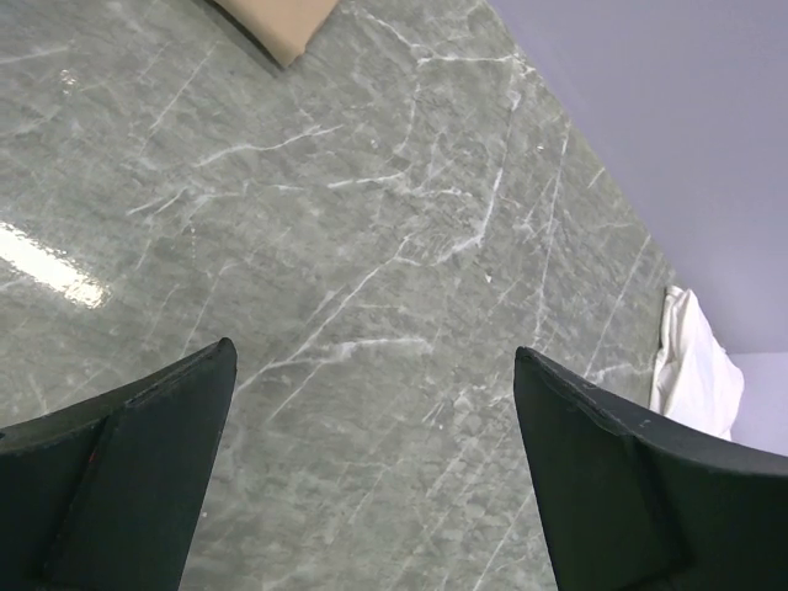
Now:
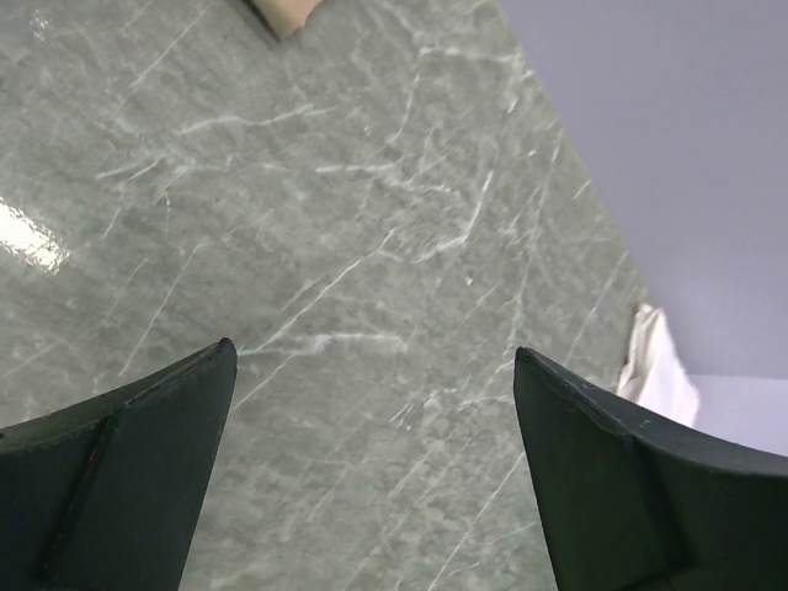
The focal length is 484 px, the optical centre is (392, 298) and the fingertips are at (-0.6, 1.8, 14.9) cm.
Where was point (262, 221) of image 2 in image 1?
[281, 239]
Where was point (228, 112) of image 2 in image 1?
[241, 141]
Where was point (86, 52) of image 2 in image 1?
[109, 102]
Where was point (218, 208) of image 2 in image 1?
[239, 231]
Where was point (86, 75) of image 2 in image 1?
[111, 123]
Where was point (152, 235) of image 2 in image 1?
[181, 262]
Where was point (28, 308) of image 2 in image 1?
[77, 338]
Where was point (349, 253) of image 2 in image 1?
[366, 262]
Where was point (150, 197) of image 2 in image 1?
[176, 227]
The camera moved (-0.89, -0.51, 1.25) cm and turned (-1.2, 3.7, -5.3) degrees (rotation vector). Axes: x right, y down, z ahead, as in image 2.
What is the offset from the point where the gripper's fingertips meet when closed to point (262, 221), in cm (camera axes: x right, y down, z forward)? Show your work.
Same point in image 1: (281, 239)
Lens distortion: small
Without the rotation = (281, 239) rotated by (1.2, -3.7, 5.3) degrees = (254, 216)
Parallax in x = 254 - 262 = -8 px, too small to triangulate
Depth ≈ 33.5 cm
Right of the camera = (x - centre x) * depth / focal length = (262 - 392) * 33.5 / 484 = -9.0 cm
Down from the camera = (y - centre y) * depth / focal length = (221 - 298) * 33.5 / 484 = -5.3 cm
Offset = (right, down, depth) - fingertips = (-9.0, -5.3, 33.5) - (-0.6, 1.8, 14.9) = (-8.4, -7.1, 18.6) cm
Between the fingers? no
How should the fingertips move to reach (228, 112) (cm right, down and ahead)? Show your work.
Same point in image 1: (241, 141)
Lens distortion: small
Without the rotation = (241, 141) rotated by (1.2, -3.7, 5.3) degrees = (221, 111)
Parallax in x = 221 - 228 = -7 px, too small to triangulate
Depth ≈ 32.1 cm
Right of the camera ≈ -11.0 cm
Down from the camera ≈ -12.5 cm
Offset = (right, down, depth) - fingertips = (-11.0, -12.5, 32.1) - (-0.6, 1.8, 14.9) = (-10.4, -14.3, 17.2) cm
Between the fingers? no
